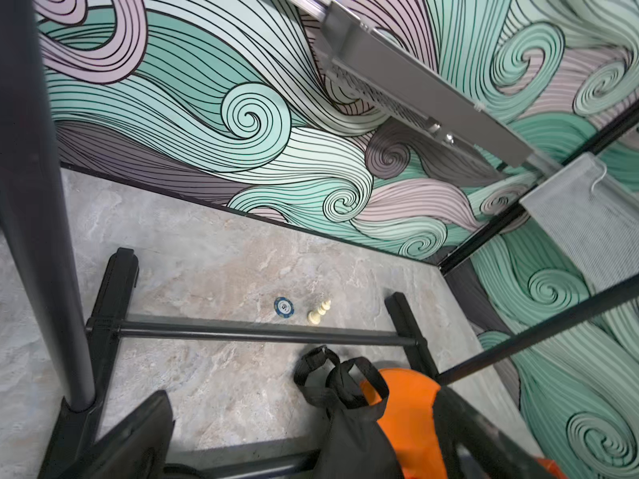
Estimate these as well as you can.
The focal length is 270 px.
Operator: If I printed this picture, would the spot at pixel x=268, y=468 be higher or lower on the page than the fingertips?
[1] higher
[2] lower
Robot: [2] lower
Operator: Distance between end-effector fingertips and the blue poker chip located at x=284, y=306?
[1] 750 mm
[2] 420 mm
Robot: [2] 420 mm
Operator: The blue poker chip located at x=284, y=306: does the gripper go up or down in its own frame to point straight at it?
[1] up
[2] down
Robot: [2] down
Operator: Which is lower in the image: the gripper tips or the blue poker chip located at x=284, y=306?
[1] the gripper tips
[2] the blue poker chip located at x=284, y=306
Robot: [1] the gripper tips
